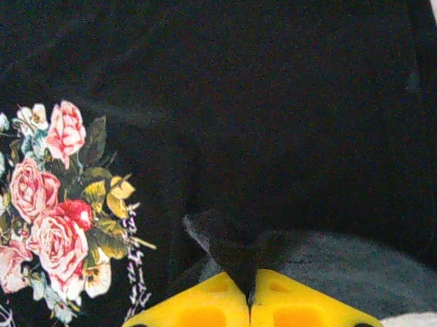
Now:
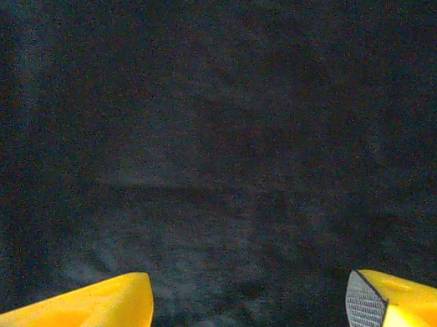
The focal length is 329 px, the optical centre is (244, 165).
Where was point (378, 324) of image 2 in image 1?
on the gripper
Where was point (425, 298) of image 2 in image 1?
on the gripper
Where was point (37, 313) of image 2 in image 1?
on the gripper
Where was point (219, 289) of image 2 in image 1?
out of view
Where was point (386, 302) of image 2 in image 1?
on the gripper
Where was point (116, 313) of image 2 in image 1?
on the gripper
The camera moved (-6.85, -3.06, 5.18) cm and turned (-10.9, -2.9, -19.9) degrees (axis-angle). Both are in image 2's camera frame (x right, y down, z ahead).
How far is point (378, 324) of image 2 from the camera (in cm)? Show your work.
In image 1: it moves with the camera, so can't triangulate
Depth by eye ≈ 7.3 cm
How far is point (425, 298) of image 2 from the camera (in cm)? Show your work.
In image 1: it moves with the camera, so can't triangulate
Depth by eye ≈ 7.2 cm
